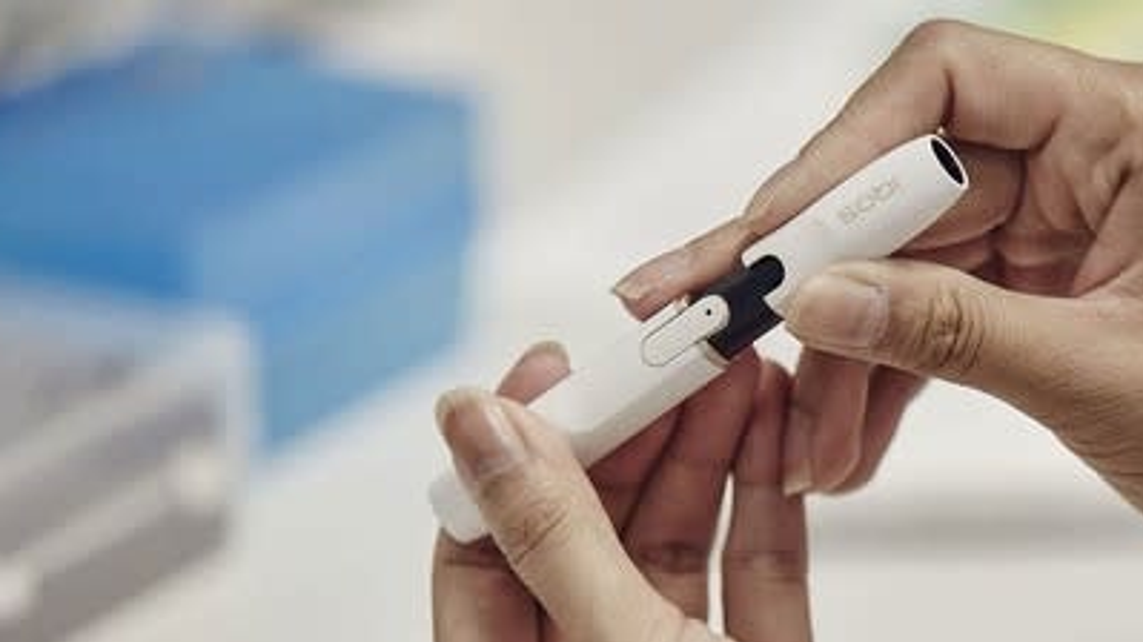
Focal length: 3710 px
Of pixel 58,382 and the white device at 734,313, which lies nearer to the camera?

the white device at 734,313

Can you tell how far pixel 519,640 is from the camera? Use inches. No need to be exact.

30 in

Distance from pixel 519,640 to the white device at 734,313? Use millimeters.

92 mm

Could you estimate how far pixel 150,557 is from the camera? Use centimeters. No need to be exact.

100 cm

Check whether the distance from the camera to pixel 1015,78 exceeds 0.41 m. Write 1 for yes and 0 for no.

1

